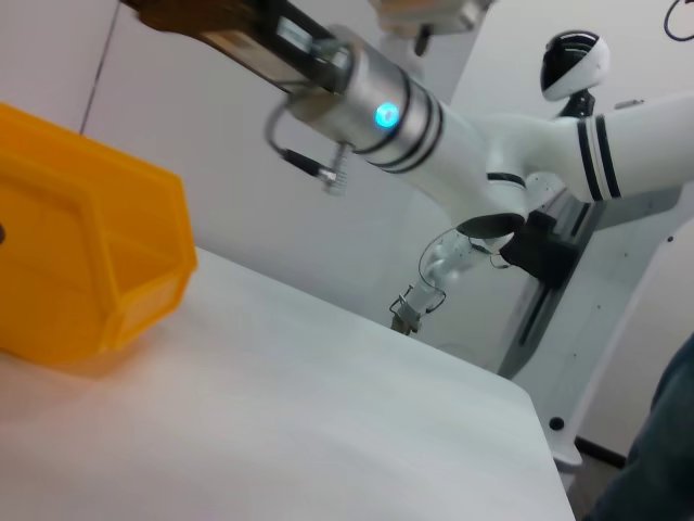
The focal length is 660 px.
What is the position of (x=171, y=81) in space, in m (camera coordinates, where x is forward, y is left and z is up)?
(0.779, 0.197, 0.213)

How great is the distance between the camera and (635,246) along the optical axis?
1.905 metres

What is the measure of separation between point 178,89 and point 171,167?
92 mm

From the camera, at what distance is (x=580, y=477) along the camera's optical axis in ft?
8.201

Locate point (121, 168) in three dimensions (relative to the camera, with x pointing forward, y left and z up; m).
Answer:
(0.495, 0.162, 0.070)

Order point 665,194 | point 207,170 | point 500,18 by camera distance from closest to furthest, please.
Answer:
point 207,170 → point 665,194 → point 500,18

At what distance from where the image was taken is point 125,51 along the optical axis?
0.773m

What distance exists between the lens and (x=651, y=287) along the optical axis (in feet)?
8.400

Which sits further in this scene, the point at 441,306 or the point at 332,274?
the point at 441,306

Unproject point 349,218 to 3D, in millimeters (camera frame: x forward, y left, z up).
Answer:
(802, -12, 54)

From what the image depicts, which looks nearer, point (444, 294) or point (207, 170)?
point (207, 170)

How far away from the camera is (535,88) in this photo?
2.371 meters

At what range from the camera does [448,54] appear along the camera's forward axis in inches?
30.02

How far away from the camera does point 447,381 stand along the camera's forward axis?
26.49 inches

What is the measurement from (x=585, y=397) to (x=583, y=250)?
0.447 metres

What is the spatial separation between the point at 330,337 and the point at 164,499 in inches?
13.32

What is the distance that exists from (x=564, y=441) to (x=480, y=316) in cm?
54.6

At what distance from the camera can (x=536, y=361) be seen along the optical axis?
2008 millimetres

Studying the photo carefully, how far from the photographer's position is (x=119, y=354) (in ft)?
1.524

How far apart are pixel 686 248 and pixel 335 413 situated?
2420 mm

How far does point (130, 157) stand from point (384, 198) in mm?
364

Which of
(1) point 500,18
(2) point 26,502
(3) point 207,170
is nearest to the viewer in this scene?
(2) point 26,502

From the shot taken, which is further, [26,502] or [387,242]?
[387,242]
